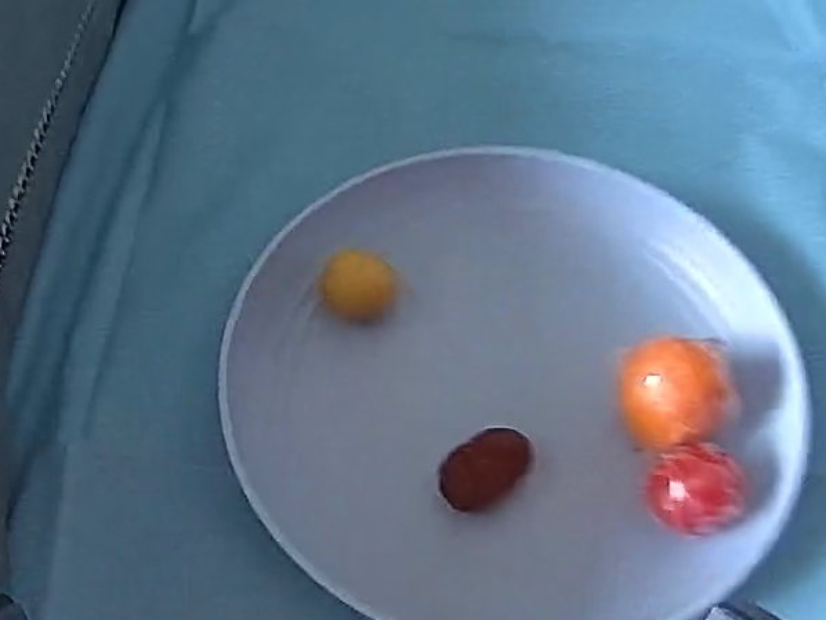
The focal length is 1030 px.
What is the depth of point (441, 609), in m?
0.299
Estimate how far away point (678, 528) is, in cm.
31.3
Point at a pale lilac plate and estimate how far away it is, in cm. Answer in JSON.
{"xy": [391, 569], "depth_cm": 30.7}
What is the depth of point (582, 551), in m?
0.314
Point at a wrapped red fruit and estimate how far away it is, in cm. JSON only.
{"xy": [698, 486], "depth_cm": 30.7}
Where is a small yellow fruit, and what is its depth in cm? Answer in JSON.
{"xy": [358, 282], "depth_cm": 35.2}
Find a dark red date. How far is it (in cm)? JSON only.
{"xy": [485, 467], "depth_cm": 32.0}
